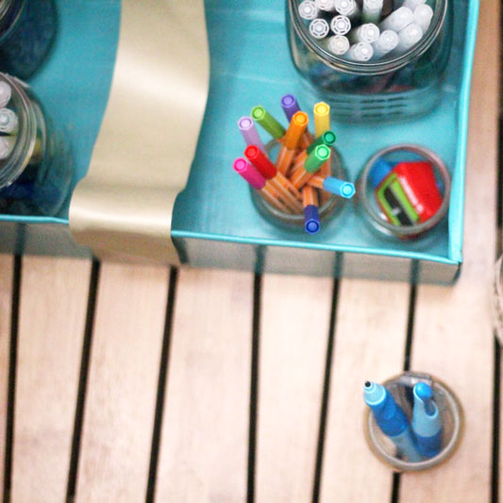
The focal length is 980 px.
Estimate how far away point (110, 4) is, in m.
0.756
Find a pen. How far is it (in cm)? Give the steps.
Location: (391, 419)
Endpoints: (367, 381), (416, 461)
Span in the image = √((416 - 367)² + (461 - 381)²) = 94 px
Physical span ≈ 6.3 cm
Depth = focal length · physical span / span in the image = 980 · 6.3 / 94 = 65.7 cm
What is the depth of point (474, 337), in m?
0.731
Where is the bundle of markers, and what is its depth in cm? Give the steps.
Location: (292, 161)
Endpoints: (260, 106), (319, 229)
Span in the image = √((319 - 260)² + (229 - 106)²) = 136 px
Physical span ≈ 9.4 cm
Depth = focal length · physical span / span in the image = 980 · 9.4 / 136 = 67.7 cm
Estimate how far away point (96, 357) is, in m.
0.732
